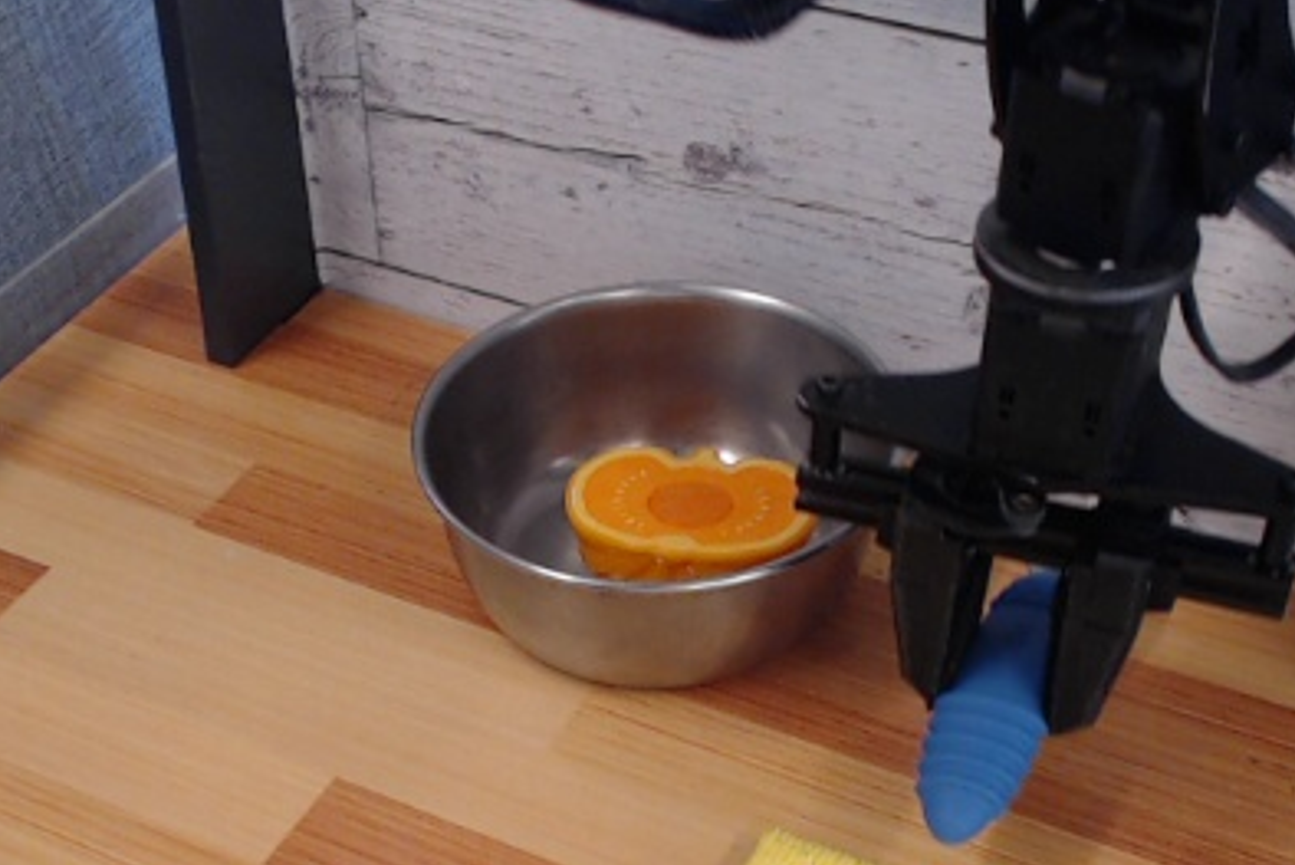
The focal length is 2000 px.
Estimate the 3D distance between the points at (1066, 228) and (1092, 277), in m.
0.010
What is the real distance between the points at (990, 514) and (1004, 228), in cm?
6.6
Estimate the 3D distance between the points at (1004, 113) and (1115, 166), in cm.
2.8
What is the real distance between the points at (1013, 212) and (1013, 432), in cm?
4.5
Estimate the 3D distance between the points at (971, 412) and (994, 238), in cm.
4.6
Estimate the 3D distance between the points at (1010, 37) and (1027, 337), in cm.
5.3
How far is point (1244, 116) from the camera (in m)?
0.335
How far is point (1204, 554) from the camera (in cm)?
39.6
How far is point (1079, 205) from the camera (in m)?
0.347
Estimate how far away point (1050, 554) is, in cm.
40.7
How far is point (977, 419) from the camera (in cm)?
38.6
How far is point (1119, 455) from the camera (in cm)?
38.0
